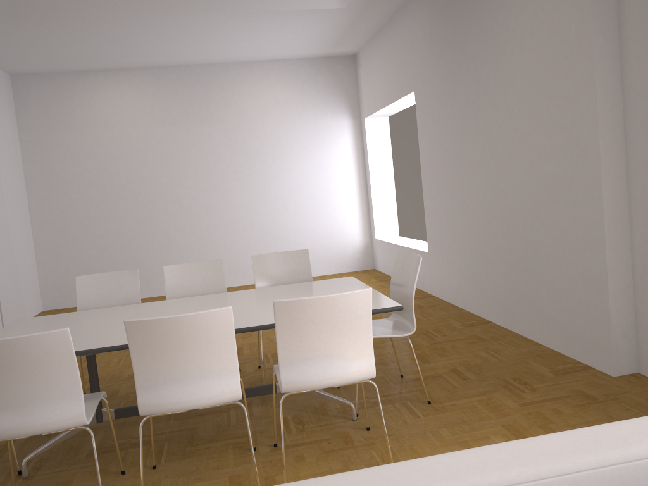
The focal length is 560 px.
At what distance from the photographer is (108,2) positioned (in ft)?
17.1

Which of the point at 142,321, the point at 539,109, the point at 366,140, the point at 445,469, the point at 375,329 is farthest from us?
the point at 366,140

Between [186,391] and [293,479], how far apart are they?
0.72 m

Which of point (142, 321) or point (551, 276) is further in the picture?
point (551, 276)

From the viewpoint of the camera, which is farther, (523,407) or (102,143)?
(102,143)

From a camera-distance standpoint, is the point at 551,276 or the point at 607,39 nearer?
the point at 607,39

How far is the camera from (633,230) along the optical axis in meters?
3.62

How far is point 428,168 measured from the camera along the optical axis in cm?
648

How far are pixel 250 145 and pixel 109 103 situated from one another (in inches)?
86.0

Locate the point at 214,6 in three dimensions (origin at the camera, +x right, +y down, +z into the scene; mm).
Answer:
(-1087, -2243, 5586)

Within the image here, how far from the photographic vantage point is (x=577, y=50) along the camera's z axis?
3.68 m

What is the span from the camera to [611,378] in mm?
3656

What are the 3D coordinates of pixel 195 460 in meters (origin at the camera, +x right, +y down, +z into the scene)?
(-0.71, 1.26, 3.09)

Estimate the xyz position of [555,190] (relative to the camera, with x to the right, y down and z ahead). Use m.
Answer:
(1.69, -0.30, 4.09)

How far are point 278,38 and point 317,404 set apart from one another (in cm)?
549

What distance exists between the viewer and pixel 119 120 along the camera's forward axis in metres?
8.48

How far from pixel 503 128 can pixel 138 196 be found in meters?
5.83

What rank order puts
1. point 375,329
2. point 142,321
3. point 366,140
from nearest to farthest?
point 142,321 → point 375,329 → point 366,140

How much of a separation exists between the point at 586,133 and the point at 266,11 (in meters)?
3.62

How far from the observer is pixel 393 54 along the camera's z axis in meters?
7.25

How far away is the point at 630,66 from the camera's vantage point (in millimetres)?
3478

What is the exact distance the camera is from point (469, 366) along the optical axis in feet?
13.6

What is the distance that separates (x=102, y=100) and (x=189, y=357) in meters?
6.93
